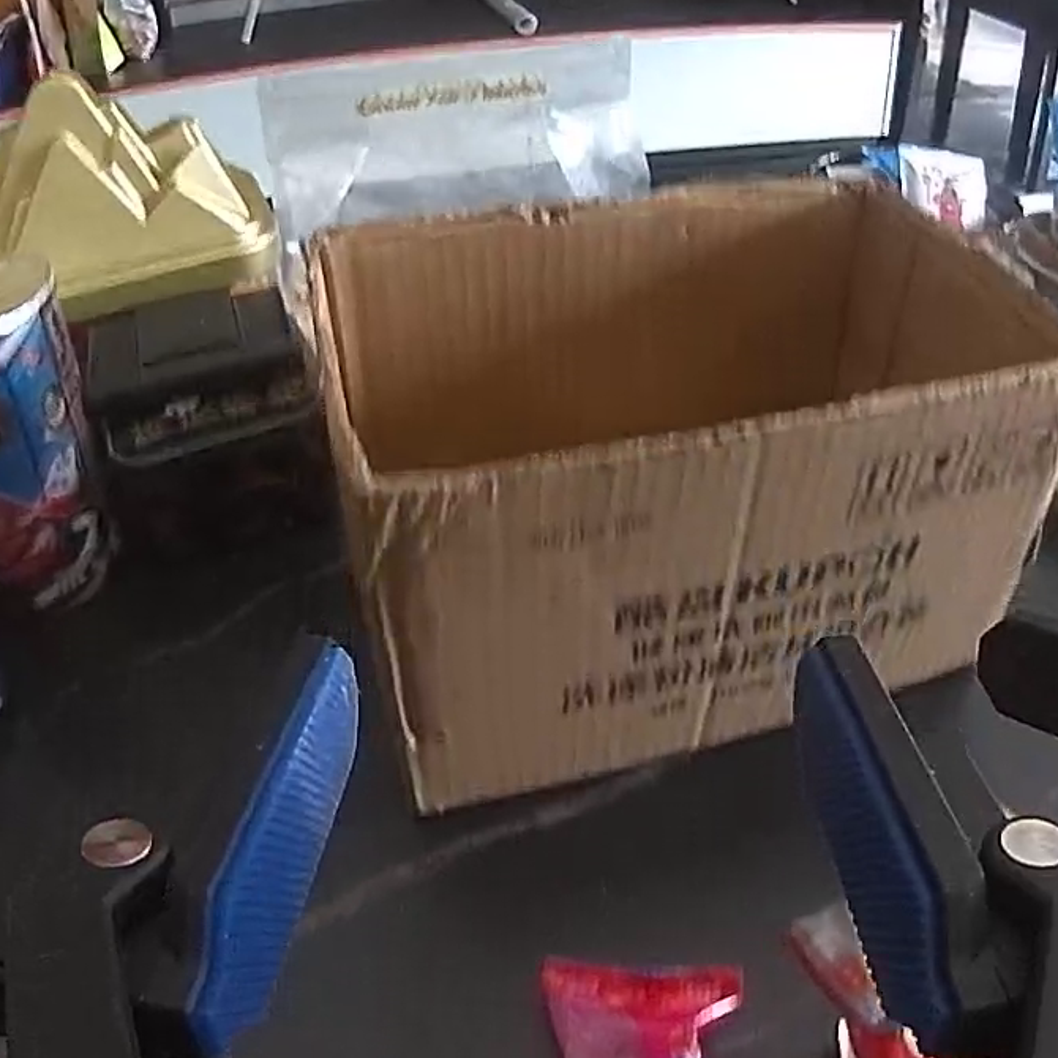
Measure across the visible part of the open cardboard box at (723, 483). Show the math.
Real size ~ 20.7 cm
Edges: (676, 191), (764, 731)
Apparent size = sqrt((764 - 676)**2 + (731 - 191)**2) = 547 px
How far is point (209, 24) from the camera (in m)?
1.47
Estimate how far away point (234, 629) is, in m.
0.38
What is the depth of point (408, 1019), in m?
0.25
